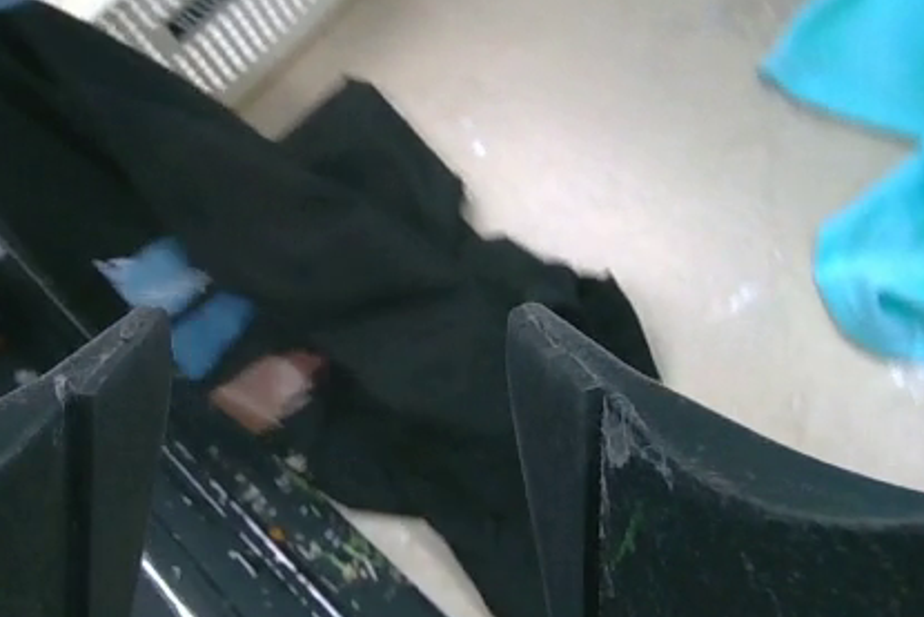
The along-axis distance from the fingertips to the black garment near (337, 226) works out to 200 millimetres.
